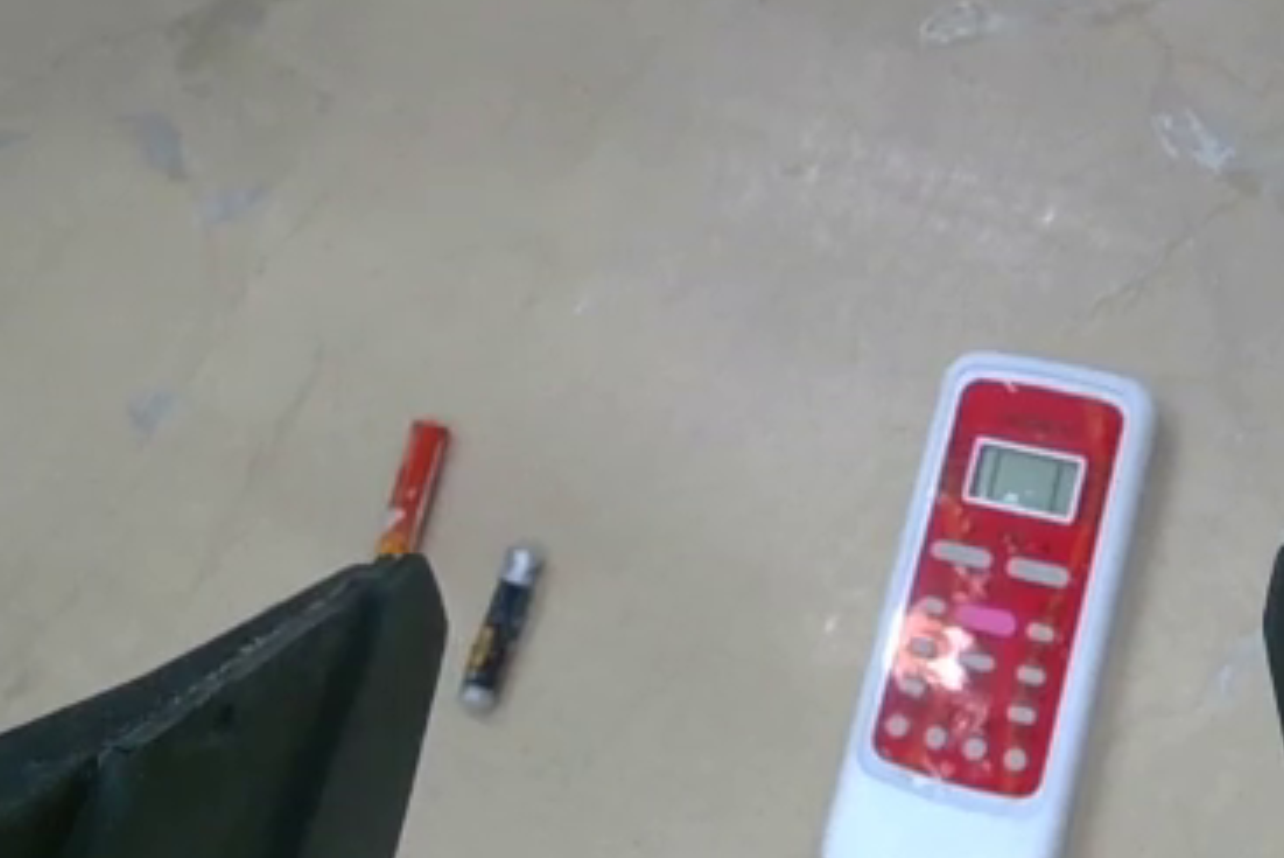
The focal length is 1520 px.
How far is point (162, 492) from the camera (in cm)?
45.7
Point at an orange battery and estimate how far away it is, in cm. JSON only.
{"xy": [425, 450], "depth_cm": 42.8}
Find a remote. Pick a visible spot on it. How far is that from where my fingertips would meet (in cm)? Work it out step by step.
Where the fingertips would meet: at (851, 563), depth: about 14.8 cm
Remote: at (981, 674), depth: about 35.3 cm
Ahead = object depth - fingertip depth = 35.3 - 14.8 = 20.5 cm
Right of the fingertips: about 2.7 cm
Down from the fingertips: about 6.2 cm
Total distance = sqrt(ahead^2 + right^2 + down^2) = sqrt(20.5^2 + 2.7^2 + 6.2^2) = 21.6 cm
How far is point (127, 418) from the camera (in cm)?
47.1
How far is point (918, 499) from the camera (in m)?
0.375
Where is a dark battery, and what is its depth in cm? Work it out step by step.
Location: (488, 660)
Opposite edges: (472, 705), (530, 547)
Size in pixels = sqrt((530 - 472)^2 + (705 - 547)^2) = 168 px
Real size: about 4.3 cm
Depth = focal length * real size / size in pixels = 1520 * 4.3 / 168 = 38.9 cm
